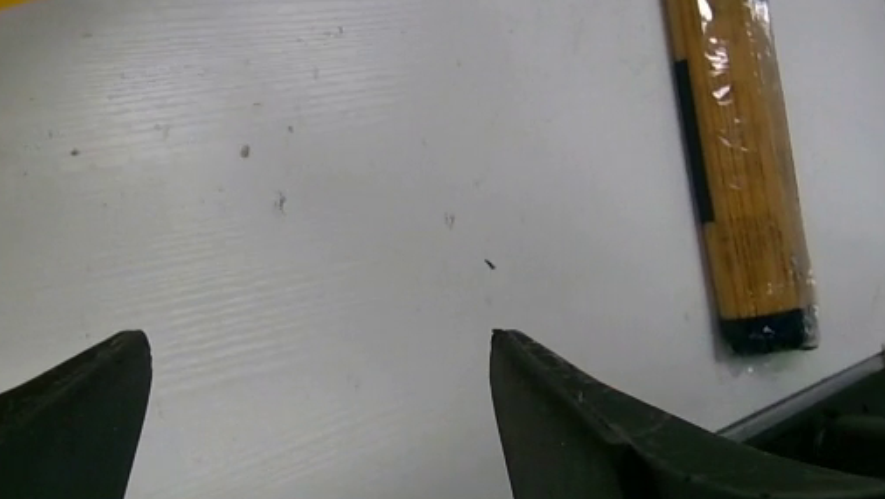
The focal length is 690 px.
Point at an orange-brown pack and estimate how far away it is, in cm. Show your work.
Pixel: (738, 137)
Endpoints: (682, 135), (785, 119)
Apparent size = sqrt((785 - 682)**2 + (135 - 119)**2) = 104 px
Actual size ~ 6.5 cm
Distance = focal length * actual size / apparent size = 690 * 6.5 / 104 = 43.1 cm
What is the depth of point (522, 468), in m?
0.12
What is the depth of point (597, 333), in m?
0.38
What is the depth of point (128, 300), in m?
0.27
